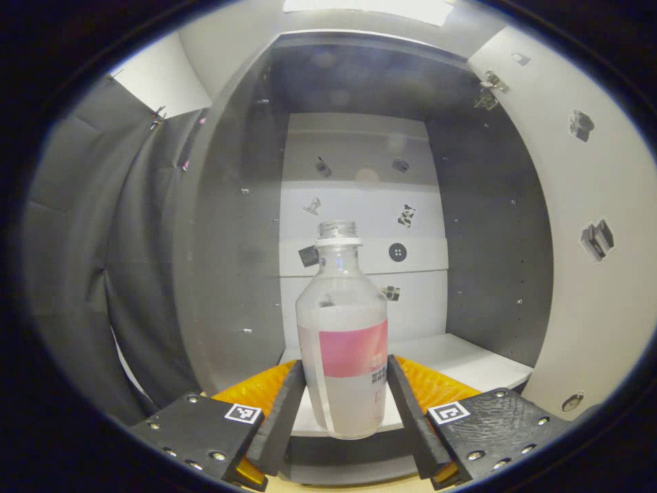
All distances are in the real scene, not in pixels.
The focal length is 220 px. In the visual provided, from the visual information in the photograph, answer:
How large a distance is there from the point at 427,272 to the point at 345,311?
0.42 metres

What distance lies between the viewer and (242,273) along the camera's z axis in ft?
0.76

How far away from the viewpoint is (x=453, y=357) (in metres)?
0.31

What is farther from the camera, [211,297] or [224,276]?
[224,276]

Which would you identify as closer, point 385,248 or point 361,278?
point 361,278

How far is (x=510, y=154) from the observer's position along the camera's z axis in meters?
0.23

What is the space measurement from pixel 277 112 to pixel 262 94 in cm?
12.9

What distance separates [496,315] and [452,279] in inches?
6.59

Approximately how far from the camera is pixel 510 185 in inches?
9.71

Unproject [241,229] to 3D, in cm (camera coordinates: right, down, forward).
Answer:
(-9.9, -2.2, 23.6)

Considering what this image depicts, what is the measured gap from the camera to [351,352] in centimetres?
10.9

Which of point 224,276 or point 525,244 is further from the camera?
point 525,244

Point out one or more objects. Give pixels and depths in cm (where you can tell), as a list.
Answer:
- cabinet [228, 246]: 19.7 cm
- clear bottle [343, 342]
- opened door [593, 239]

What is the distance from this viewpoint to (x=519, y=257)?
239mm

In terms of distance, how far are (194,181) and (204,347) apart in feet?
0.45

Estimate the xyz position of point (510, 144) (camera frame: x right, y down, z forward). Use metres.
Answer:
(0.285, -0.189, 0.221)

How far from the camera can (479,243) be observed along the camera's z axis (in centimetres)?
34.7

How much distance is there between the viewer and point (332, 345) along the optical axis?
0.360 feet
